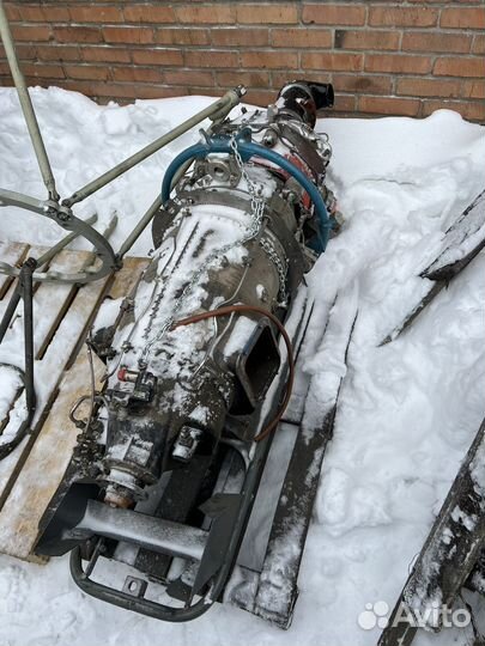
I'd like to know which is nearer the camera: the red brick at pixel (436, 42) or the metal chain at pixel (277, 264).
the metal chain
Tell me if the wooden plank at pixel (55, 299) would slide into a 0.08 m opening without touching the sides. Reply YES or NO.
NO
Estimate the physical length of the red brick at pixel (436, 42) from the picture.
0.24 m
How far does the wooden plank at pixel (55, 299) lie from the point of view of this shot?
2.71 m
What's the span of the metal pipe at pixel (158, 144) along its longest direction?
0.68 m
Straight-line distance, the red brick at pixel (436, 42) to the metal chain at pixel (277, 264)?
1.12 m
